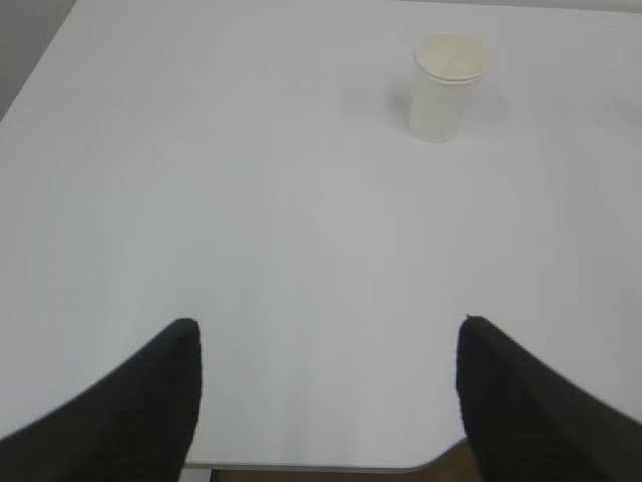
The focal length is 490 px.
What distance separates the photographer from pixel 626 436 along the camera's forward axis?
0.071 m

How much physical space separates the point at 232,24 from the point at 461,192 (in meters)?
0.367

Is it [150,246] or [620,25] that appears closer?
[150,246]

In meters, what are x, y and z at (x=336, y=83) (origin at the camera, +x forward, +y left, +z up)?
(0.566, -0.018, 0.161)

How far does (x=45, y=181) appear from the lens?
1.504 ft

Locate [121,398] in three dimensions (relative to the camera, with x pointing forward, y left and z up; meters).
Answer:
(0.081, 0.032, -0.028)

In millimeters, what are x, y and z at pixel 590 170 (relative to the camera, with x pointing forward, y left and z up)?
(495, -268, 54)

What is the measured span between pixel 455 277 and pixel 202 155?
10.48 inches

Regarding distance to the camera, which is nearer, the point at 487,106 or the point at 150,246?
the point at 150,246

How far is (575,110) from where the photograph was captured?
550mm

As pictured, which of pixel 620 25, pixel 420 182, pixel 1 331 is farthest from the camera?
pixel 620 25

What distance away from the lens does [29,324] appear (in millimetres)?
372

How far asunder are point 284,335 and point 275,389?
0.040m

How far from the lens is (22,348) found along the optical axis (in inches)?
14.18

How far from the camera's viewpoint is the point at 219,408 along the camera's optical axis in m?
0.339

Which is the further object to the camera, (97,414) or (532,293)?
(532,293)

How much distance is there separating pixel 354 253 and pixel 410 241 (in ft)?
0.169

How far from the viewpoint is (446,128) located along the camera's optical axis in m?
0.497

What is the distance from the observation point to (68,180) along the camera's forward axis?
0.460m

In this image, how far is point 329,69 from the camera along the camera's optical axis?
582mm

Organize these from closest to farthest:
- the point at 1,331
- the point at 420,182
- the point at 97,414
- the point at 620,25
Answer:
the point at 97,414 → the point at 1,331 → the point at 420,182 → the point at 620,25

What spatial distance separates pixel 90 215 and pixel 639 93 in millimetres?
601

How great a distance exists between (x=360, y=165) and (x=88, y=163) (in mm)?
261
